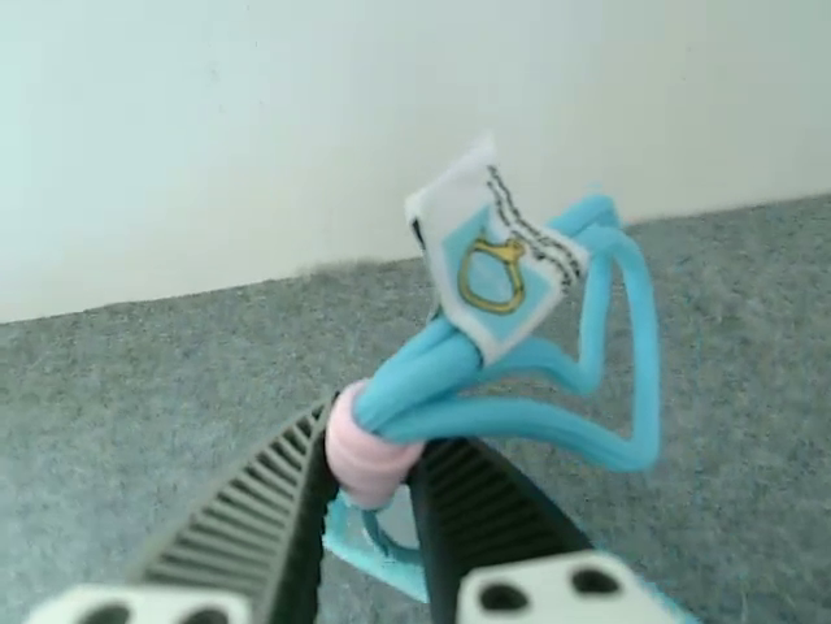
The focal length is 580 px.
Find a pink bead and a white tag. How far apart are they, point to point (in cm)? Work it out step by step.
Pink bead: at (361, 455), depth ≈ 10.3 cm
White tag: at (500, 254), depth ≈ 9.6 cm
Difference across the image ≈ 4.2 cm
Depth difference = 10.3 - 9.6 = 0.7 cm
Total distance = √(difference across the image² + depth difference²) = √(4.2² + 0.7²) = 4.3 cm
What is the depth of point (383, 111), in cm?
35.6
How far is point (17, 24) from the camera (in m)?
0.281
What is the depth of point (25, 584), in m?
0.311
